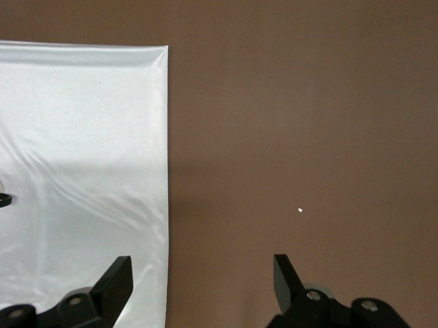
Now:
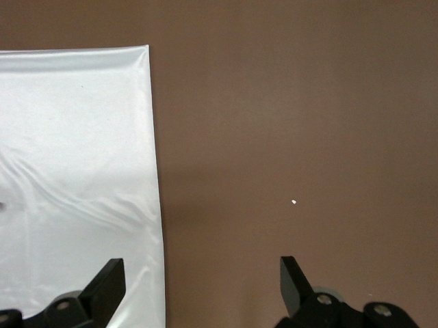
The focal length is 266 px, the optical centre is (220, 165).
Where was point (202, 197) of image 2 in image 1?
[210, 199]
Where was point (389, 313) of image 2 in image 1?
on the gripper
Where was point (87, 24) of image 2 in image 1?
[109, 21]
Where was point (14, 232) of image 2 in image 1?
[22, 222]
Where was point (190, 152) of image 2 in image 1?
[202, 154]
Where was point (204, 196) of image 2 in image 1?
[212, 198]
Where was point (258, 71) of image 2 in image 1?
[274, 79]
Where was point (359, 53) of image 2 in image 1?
[375, 68]
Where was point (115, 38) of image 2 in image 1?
[135, 37]
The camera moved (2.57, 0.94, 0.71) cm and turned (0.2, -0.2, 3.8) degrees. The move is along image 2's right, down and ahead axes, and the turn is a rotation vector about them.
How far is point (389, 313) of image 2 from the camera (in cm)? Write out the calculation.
Match in image 1: it moves with the camera, so can't triangulate
Estimated depth ~ 9.2 cm
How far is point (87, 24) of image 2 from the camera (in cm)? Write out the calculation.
Match in image 1: (109, 21)
Lens distortion: small
Without the rotation = (109, 21) rotated by (-0.2, 0.2, -3.8) degrees = (101, 30)
Shift in x = 101 - 87 = 14 px
Pixels from centre = 101 - 220 = -119 px
Depth = (focal length * move right - pixels from centre * move ahead) / shift = (266 * 2.57 - (-119) * 0.71) / 14 = (683.62 - (-84.49)) / 14 = 768.11 / 14 = 54.9 cm
